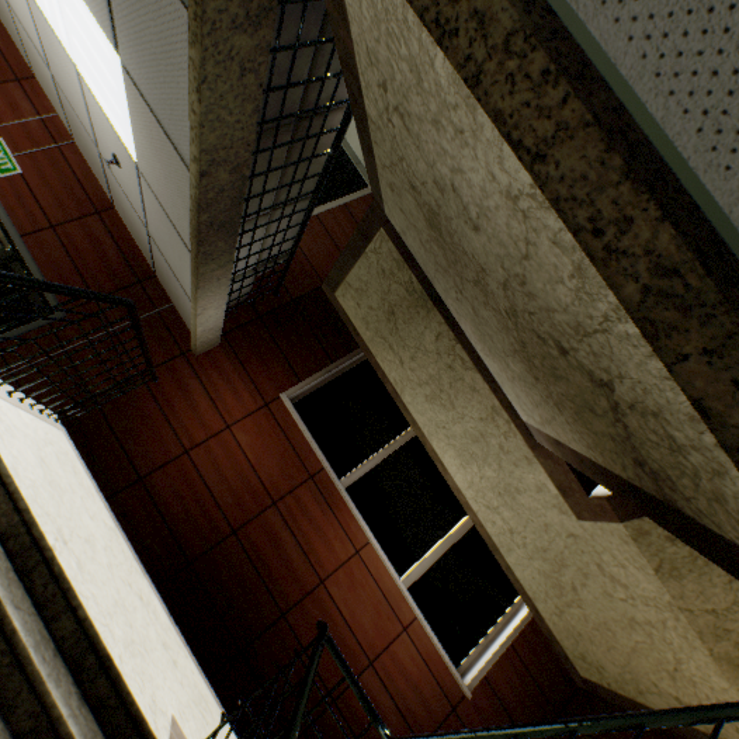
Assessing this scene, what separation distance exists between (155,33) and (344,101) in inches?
46.6

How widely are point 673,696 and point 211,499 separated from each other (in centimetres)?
488

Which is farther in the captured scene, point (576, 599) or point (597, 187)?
point (576, 599)

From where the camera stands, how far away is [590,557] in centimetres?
437

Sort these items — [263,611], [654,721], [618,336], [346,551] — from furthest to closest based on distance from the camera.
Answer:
[346,551], [263,611], [654,721], [618,336]

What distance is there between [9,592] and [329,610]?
11.6 ft

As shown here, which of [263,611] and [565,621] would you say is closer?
[263,611]

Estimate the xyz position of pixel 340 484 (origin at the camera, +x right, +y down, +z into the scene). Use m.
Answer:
(-0.34, 1.32, 5.37)

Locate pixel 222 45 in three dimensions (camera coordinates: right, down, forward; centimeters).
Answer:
(-55, -122, 161)

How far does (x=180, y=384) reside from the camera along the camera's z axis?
201 inches

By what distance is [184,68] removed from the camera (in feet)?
6.45

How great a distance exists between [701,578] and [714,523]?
9.54ft

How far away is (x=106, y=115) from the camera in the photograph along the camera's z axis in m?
3.54

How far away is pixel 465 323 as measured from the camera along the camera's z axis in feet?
12.1

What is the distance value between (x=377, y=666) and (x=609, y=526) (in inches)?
117

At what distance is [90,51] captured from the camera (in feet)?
9.82

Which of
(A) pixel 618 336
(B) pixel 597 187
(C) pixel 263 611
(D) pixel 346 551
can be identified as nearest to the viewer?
(B) pixel 597 187

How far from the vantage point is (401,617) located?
17.5 feet

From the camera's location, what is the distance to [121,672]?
2.41m

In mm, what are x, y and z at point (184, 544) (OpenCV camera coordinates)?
(-1901, 1780, 4758)

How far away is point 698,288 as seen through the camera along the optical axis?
27.9 inches

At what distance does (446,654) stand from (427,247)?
462cm
